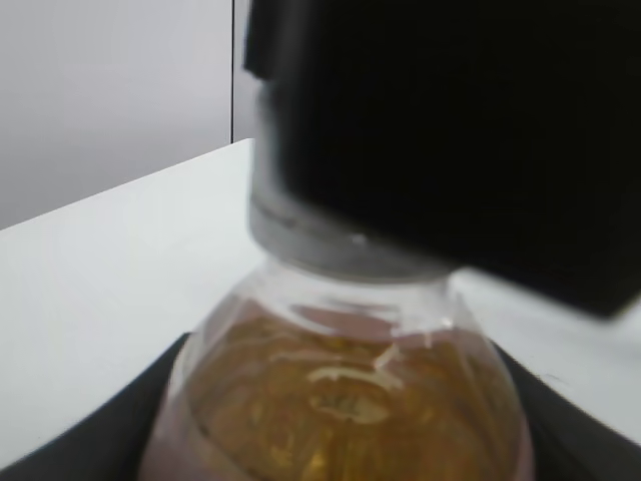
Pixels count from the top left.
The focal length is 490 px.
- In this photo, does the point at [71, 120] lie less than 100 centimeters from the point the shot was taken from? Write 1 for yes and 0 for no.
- 1
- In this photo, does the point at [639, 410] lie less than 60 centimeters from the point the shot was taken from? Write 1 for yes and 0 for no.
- 1
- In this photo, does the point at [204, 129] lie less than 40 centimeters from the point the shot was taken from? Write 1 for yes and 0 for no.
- 0
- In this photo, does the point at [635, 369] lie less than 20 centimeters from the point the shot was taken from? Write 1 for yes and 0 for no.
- 0
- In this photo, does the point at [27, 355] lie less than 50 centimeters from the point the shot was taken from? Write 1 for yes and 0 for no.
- 1
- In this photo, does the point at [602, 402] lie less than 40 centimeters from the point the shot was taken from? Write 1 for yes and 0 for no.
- 1
